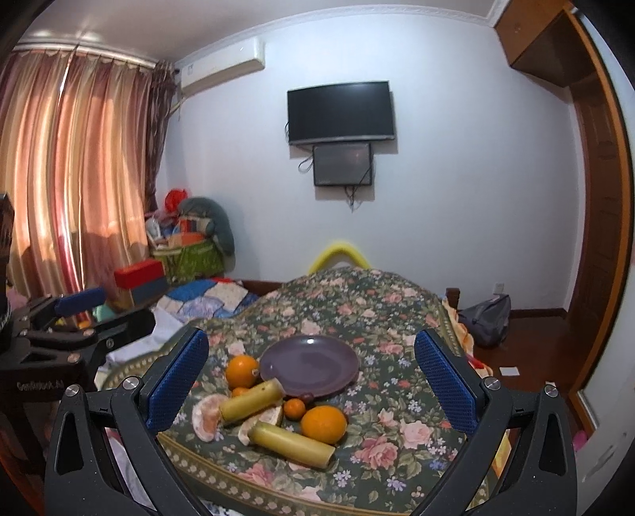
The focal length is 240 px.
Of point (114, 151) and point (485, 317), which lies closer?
point (485, 317)

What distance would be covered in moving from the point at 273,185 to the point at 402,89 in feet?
3.963

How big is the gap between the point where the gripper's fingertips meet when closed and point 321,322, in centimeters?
53.1

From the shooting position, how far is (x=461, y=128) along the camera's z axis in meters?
1.265

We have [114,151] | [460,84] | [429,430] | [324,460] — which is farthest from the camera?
[114,151]

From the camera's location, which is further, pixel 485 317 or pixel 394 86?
pixel 394 86

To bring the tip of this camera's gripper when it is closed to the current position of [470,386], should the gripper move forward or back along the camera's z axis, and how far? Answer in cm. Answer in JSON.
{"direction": "back", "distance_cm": 6.2}

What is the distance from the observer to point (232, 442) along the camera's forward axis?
0.887 ft

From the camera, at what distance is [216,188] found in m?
1.918

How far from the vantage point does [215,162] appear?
1.861 metres

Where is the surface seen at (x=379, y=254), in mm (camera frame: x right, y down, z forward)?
(485, -64, 1695)

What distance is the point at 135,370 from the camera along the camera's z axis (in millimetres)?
404

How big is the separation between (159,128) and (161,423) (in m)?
2.573

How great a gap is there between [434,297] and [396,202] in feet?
3.097

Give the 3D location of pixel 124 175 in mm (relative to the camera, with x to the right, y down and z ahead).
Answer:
(-1523, -716, 1480)

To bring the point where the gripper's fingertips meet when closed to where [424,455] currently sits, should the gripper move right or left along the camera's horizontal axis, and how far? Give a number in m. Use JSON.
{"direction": "right", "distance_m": 0.160}

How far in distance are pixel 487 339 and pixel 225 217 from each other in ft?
6.764

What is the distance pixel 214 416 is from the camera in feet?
1.004

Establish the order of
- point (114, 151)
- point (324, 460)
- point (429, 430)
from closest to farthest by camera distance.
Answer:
point (324, 460), point (429, 430), point (114, 151)

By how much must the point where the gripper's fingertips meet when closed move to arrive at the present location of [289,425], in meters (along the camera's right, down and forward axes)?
(-0.033, 0.212, 0.186)

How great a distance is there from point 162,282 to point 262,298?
69.6cm

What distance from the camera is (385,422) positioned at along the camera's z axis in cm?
31.4

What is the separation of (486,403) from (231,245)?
1.993 meters

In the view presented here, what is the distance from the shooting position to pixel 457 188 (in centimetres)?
140.0

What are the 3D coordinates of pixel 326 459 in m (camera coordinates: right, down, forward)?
(0.019, 0.241, 0.231)

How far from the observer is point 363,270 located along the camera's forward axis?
0.931 m

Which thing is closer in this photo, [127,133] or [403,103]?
[403,103]
